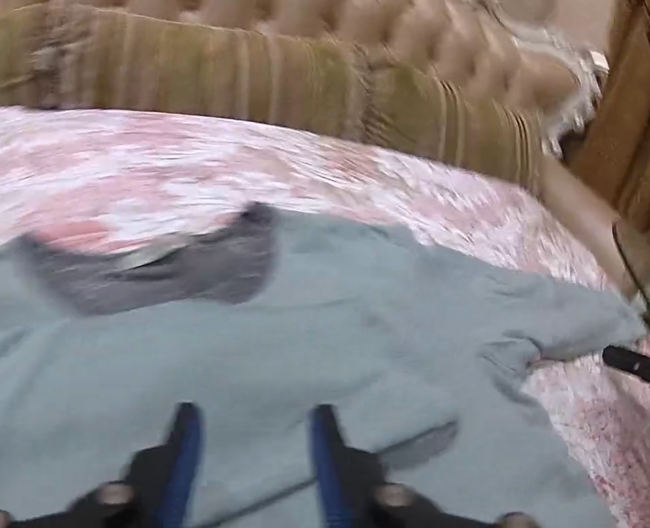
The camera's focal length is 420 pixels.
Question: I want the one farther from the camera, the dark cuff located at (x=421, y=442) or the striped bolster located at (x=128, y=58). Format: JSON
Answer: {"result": "striped bolster"}

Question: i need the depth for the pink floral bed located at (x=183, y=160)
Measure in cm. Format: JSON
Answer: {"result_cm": 32.1}

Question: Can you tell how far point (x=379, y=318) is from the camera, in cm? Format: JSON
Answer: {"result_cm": 24.6}

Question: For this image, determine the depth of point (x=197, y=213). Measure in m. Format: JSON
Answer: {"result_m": 0.274}

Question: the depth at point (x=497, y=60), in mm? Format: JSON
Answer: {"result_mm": 967}

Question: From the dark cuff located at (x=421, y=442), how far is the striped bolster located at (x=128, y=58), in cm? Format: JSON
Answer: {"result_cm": 60.7}

